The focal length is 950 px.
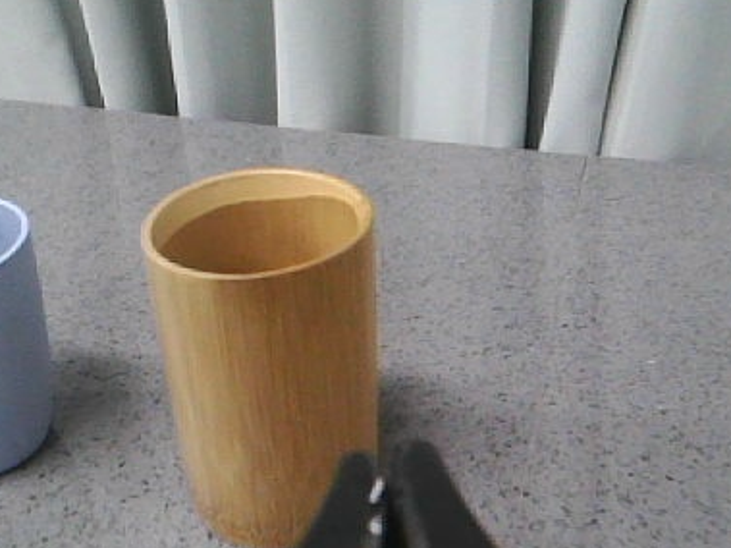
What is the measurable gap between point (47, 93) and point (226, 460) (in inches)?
20.11

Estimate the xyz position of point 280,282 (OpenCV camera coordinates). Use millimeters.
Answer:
(-27, 3, 306)

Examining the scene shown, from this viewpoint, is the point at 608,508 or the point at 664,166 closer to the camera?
the point at 608,508

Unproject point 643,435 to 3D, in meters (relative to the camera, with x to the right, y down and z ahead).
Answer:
(0.124, 0.072, 0.425)

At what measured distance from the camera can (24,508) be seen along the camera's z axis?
1.305 ft

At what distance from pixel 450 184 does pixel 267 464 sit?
0.330 m

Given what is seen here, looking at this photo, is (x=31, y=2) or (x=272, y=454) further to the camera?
(x=31, y=2)

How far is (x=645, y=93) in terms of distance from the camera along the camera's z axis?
632 mm

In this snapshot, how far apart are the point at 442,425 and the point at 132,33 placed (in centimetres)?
45.5

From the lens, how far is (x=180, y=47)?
726 mm

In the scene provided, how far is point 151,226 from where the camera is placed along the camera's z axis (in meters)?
0.333

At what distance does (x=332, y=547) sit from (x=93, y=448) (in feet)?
1.189

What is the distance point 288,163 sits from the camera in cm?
66.8

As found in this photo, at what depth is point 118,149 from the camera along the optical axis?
69.3 centimetres

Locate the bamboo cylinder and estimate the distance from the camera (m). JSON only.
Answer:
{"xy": [261, 350], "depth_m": 0.318}

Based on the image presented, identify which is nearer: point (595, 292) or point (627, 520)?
point (627, 520)

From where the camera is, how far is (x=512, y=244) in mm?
567

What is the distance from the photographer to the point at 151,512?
1.291 ft
